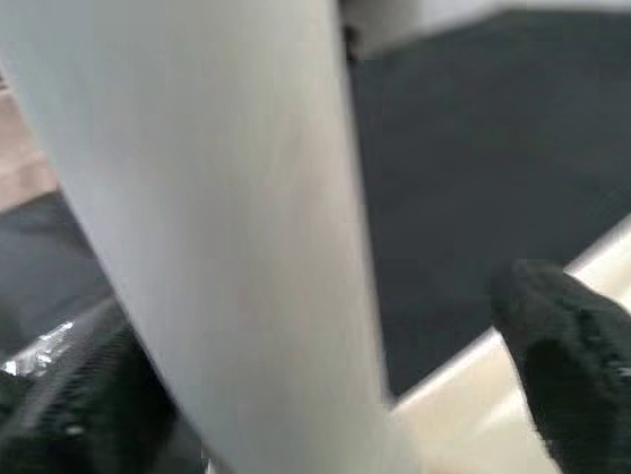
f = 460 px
Input: Please tell me the depth of pixel [169, 372] as seen from the camera. Reply in plain English.
Output: Depth: 64 mm.
Input: What distance separates pixel [257, 382] from the camera? Reply in plain English.
Output: Approximately 61 mm.
Input: For this image, determine the depth of pixel [198, 369]. Reply in plain English.
Output: Approximately 61 mm.
Input: Quick sanity check: pixel [281, 445] more than 30 mm out from the camera? (yes/no)
Output: yes
Input: Give the depth of pixel [157, 328] relative to the camera. Reply in plain English.
Output: Around 60 mm.
Input: Let me know the depth of pixel [582, 431]. Reply in plain English.
Output: That's 66 mm.
Input: Tell me how far into the scene pixel [321, 208] sits, measured from the camera. Reply in plain English.
Output: The camera is 59 mm from pixel [321, 208].
